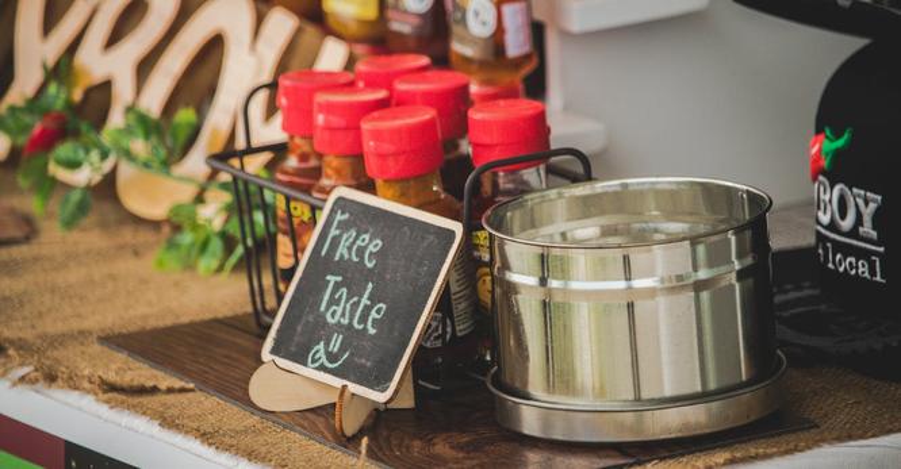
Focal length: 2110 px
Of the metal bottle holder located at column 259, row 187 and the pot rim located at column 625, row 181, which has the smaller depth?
pot rim
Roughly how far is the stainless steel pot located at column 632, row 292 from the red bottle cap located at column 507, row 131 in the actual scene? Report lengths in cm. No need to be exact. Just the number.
14
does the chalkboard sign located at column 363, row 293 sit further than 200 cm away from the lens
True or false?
False.
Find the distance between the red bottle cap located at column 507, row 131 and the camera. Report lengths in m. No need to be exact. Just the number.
1.03
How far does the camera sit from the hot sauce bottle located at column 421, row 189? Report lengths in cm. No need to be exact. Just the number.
105
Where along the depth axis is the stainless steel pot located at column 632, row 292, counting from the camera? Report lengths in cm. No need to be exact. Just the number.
93
